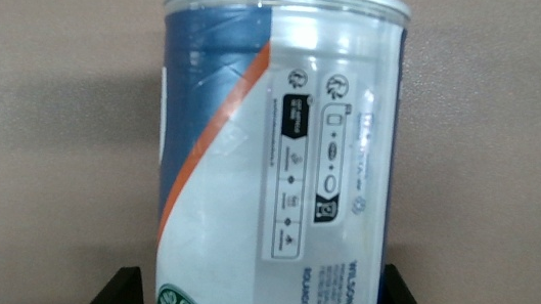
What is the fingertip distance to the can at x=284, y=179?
Approx. 7.9 cm.
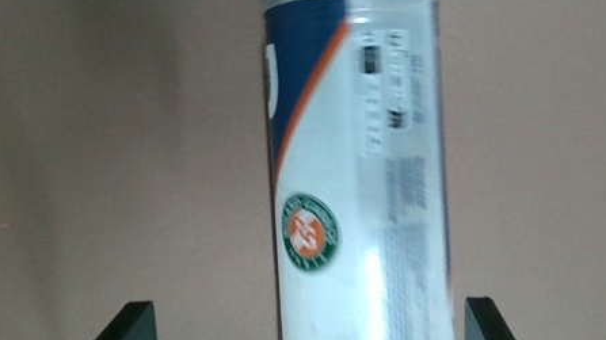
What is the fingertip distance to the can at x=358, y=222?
Approx. 3.2 cm.
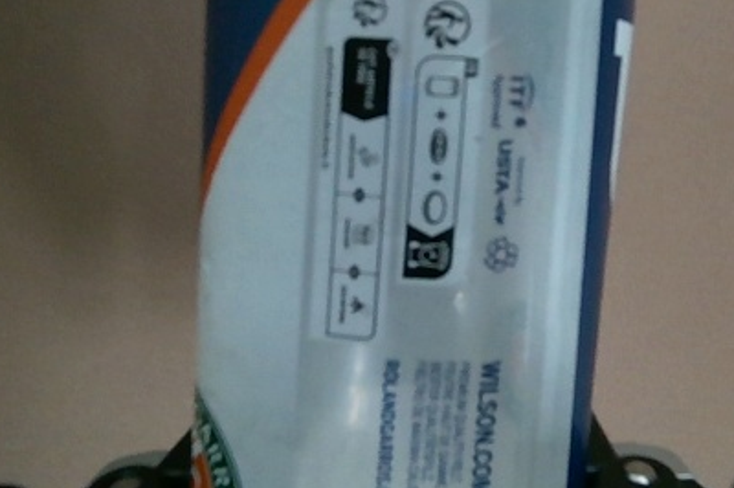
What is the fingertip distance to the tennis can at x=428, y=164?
Approx. 9.0 cm.
